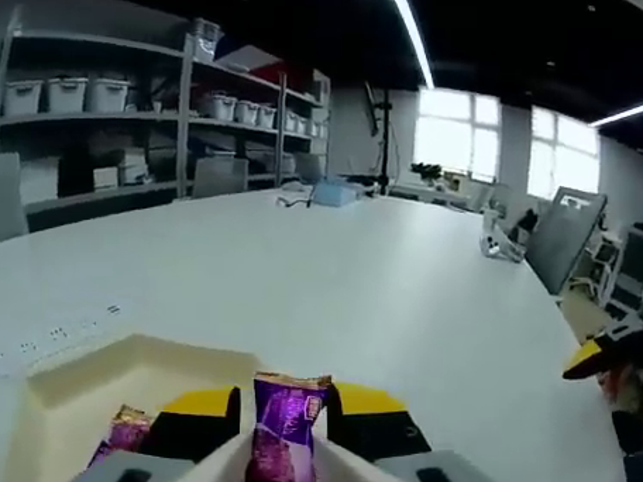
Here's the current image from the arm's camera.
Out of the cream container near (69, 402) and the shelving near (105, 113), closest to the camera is the cream container.
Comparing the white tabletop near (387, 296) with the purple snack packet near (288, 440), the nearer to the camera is the purple snack packet.
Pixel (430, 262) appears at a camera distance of 0.607 m.
